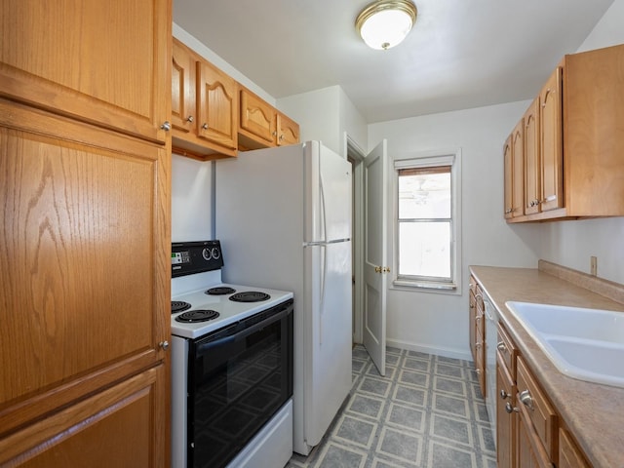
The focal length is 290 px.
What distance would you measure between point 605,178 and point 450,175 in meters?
1.81

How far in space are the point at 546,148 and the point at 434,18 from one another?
95cm

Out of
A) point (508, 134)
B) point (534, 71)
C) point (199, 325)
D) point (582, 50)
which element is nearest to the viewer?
point (199, 325)

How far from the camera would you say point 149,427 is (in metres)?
0.98

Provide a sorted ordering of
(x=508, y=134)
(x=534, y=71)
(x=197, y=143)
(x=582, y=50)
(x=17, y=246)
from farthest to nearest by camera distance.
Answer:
(x=508, y=134) → (x=534, y=71) → (x=582, y=50) → (x=197, y=143) → (x=17, y=246)

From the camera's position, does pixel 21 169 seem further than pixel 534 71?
No

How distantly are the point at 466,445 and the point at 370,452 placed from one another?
601 millimetres

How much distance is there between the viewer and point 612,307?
1.41 meters

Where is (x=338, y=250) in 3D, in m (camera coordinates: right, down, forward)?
(0.18, 0.11, 1.98)

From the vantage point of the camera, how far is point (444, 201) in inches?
120

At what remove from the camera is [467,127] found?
2889mm

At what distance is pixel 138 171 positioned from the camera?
946mm

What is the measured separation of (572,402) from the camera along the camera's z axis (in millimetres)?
666

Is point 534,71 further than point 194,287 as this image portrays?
Yes

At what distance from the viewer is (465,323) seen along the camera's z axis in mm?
2916

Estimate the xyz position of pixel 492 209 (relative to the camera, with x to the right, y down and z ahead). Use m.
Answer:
(1.77, -0.24, 2.81)

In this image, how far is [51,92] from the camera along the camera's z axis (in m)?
0.72

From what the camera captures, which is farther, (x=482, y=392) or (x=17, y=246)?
(x=482, y=392)

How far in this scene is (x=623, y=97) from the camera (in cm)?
121

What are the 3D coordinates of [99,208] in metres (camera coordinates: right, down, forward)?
(-0.61, -0.07, 0.83)

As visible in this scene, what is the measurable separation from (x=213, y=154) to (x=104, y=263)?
3.69ft

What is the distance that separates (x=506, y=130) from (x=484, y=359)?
84.1 inches

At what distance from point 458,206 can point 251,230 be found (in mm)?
2191
